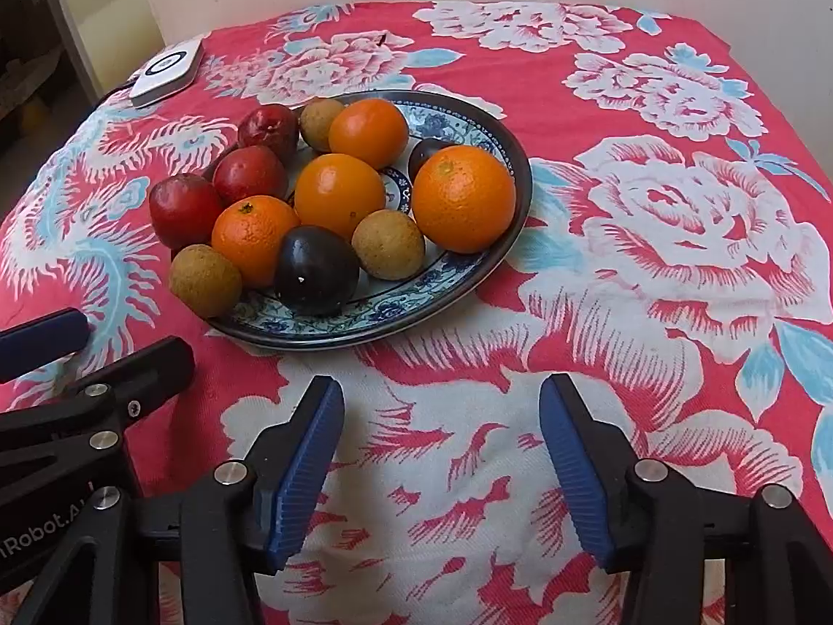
The cloth at (x=720, y=310) lies at roughly 138 mm from the camera.
Width-wise, the dark plum at (x=318, y=268) comes in at 26 mm.
From the lens, the plate at (x=383, y=307) is about 142 mm away.
The orange at (x=464, y=192) measures 33 mm across.
